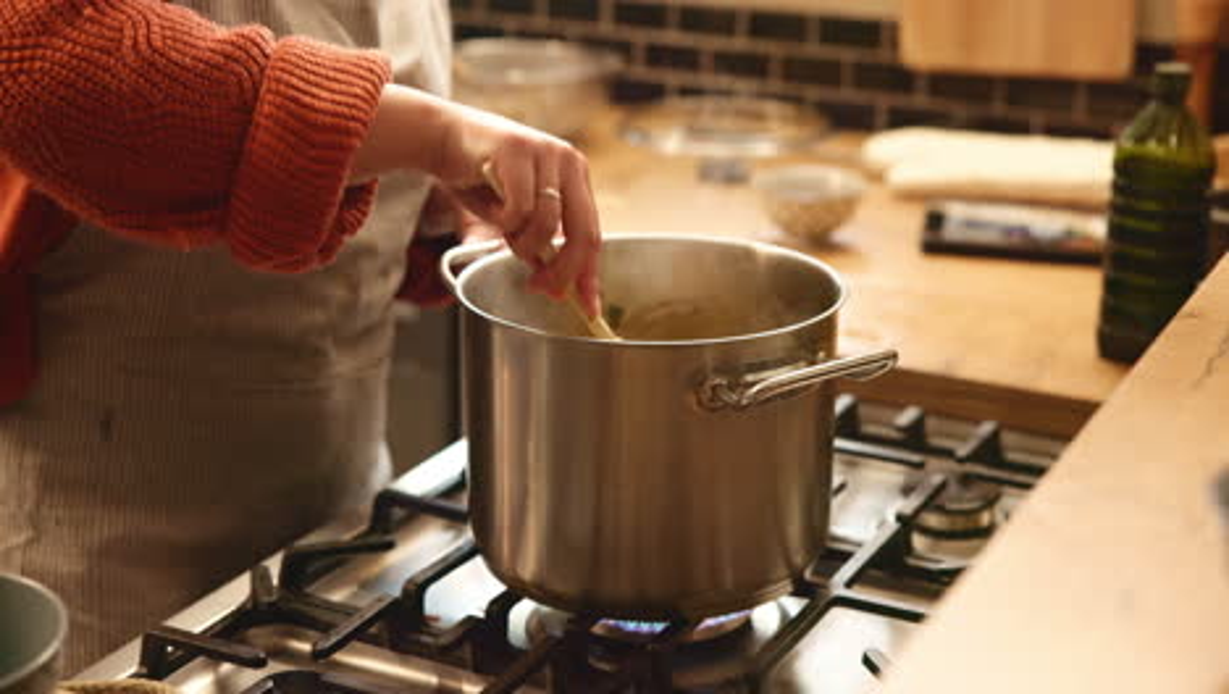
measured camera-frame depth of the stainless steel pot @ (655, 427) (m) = 1.72
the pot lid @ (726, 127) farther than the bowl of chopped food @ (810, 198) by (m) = 0.51
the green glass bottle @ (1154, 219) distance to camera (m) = 2.26
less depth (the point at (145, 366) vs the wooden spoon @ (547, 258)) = wooden spoon @ (547, 258)
